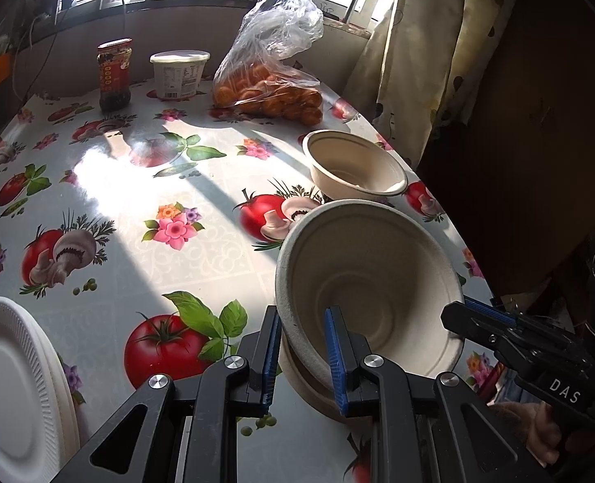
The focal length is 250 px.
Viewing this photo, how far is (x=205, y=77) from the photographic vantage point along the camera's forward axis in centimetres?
49.6

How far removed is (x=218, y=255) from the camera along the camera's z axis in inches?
8.21

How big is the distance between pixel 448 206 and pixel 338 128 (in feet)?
2.350

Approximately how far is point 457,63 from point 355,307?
927mm

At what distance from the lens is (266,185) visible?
0.282m

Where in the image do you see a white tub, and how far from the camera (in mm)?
(180, 74), 341 mm

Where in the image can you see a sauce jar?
[114,76]

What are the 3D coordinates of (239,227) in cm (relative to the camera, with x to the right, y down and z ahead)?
(-5.5, -1.3, 23.4)

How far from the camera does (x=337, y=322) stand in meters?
0.103

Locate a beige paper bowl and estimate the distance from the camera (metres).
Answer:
[368,286], 0.187 metres

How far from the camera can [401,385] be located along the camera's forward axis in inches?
2.50

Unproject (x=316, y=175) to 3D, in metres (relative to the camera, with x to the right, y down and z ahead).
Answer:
(0.020, -0.071, 0.260)

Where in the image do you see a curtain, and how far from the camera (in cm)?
(417, 65), 43.4 cm

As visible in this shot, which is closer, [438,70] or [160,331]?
[160,331]

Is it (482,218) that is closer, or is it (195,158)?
(195,158)

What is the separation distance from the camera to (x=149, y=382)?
0.063 metres

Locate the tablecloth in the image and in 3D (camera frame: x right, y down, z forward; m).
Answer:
(139, 204), at (-0.160, -0.038, 0.216)

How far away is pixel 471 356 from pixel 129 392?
318 mm

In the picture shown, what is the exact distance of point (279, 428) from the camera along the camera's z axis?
5.30 inches

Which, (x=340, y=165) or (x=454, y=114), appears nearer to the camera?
(x=340, y=165)

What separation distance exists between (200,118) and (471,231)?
985 millimetres

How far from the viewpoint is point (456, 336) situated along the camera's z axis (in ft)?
0.427
